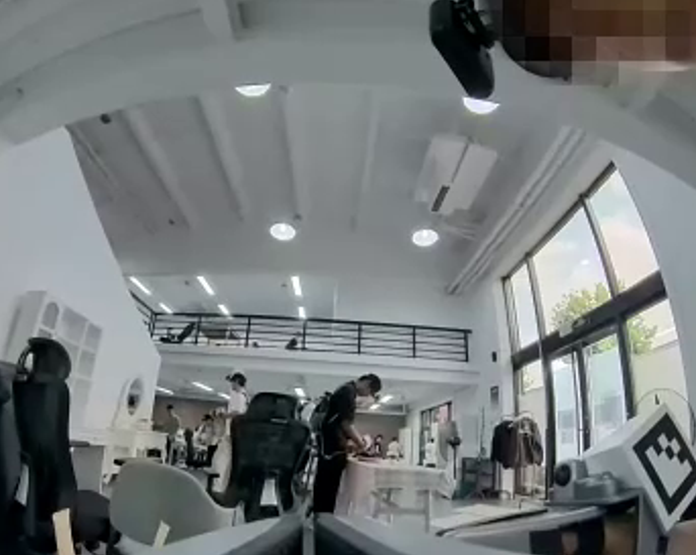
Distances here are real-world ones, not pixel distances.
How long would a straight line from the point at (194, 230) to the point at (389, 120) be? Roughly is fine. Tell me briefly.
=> approx 4.6 m
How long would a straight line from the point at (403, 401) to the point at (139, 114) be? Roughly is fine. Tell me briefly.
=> approx 7.6 m
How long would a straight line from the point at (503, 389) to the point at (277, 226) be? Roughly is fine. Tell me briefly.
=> approx 4.9 m
